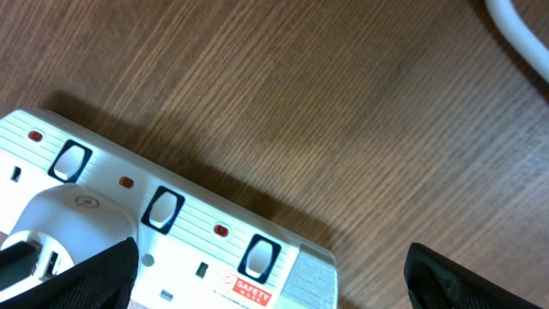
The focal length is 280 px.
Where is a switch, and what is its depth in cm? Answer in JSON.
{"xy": [67, 166], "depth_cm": 14.1}
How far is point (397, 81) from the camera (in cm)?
14.3
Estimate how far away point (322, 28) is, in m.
0.14
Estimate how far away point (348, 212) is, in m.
0.15
